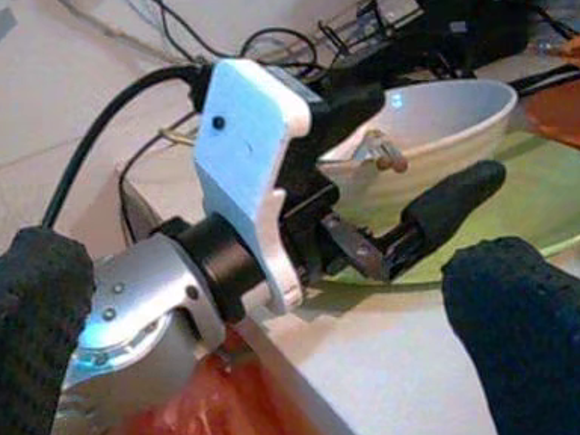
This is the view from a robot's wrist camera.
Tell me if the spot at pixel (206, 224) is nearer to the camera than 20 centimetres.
no

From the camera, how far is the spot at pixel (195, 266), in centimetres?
~25.7 centimetres

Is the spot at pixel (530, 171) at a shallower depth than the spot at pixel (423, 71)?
yes

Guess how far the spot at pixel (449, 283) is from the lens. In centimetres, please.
~10.4 centimetres

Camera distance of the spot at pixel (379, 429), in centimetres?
~24.4 centimetres

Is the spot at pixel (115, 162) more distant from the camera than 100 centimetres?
no

